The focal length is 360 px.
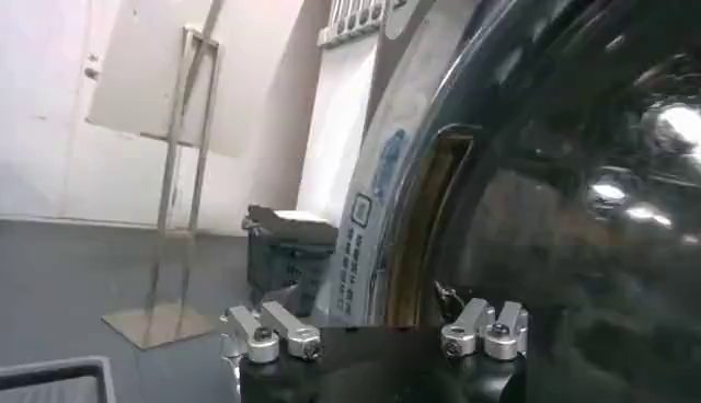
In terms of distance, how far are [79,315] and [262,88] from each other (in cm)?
104.4

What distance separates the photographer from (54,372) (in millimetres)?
586

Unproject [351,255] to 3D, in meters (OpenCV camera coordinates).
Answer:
(-0.003, 0.035, 0.271)

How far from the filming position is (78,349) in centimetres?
103.6

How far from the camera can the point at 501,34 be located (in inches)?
8.03

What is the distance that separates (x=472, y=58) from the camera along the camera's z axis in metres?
0.214

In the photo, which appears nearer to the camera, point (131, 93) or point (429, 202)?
point (429, 202)

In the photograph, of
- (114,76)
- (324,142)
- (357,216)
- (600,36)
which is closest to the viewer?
(600,36)

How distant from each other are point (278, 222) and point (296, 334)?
1438 mm

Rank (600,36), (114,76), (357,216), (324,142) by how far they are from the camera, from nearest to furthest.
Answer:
(600,36) → (357,216) → (114,76) → (324,142)

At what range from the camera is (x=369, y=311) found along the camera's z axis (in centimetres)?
25.8

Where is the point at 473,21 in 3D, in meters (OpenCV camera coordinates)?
(0.070, -0.110, 0.212)

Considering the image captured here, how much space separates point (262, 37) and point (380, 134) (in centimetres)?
129.9

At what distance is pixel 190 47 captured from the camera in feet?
3.913

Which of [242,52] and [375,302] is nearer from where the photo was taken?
[375,302]

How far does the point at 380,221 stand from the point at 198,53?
4.079ft

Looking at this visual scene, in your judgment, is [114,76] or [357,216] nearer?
[357,216]

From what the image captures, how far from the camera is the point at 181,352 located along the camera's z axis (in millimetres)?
1134

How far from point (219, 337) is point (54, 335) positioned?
47.6 centimetres

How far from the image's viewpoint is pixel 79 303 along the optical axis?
4.333 feet

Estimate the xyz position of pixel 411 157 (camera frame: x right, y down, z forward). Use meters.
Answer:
(0.038, -0.035, 0.244)

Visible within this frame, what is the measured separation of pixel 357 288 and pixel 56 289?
1661 millimetres

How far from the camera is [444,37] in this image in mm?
224
